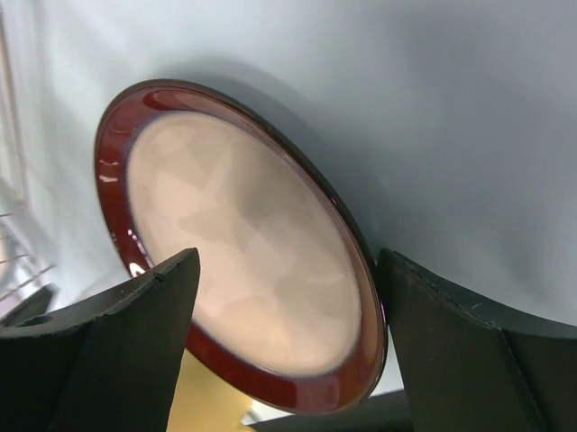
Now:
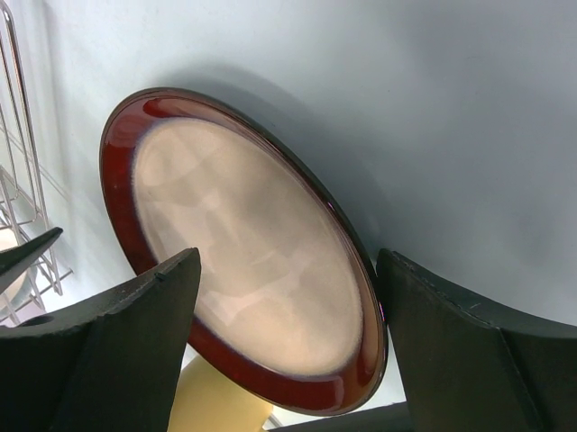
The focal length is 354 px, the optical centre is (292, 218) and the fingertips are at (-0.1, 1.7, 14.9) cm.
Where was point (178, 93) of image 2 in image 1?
[182, 85]
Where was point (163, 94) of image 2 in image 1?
[166, 85]
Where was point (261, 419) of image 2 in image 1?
[240, 414]
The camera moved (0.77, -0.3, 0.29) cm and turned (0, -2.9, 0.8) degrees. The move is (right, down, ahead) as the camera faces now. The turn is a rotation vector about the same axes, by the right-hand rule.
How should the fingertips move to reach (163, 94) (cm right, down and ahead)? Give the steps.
Match in image 1: (166, 85)
Lens distortion: small
With the camera's turn undone = (166, 85) rotated by (0, 2.9, -0.8) degrees = (184, 89)
Shift in x = 184 - 163 = 21 px
Pixels from centre = 184 - 292 = -108 px
Depth = (focal length * move right - pixels from centre * move ahead) / shift = (354 * 0.77 - (-108) * 0.29) / 21 = (272.58 - (-31.32)) / 21 = 303.9 / 21 = 14.5 cm
Right of the camera = (x - centre x) * depth / focal length = (163 - 292) * 14.5 / 354 = -5.3 cm
Down from the camera = (y - centre y) * depth / focal length = (94 - 218) * 14.5 / 354 = -5.1 cm
Offset = (right, down, depth) - fingertips = (-5.3, -5.1, 14.5) - (-0.1, 1.7, 14.9) = (-5.2, -6.8, -0.4) cm
If I closed now, would that point be between the fingertips? no
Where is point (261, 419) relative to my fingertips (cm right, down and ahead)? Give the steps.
Match in image 1: (240, 414)
Lens distortion: too large to triangulate
Estimated depth: about 28.2 cm
Right of the camera: about -2.5 cm
Down from the camera: about 16.3 cm
Offset = (right, down, depth) - fingertips = (-2.5, 16.3, 28.2) - (-0.1, 1.7, 14.9) = (-2.4, 14.6, 13.3) cm
If I closed now, would that point be between the fingertips? no
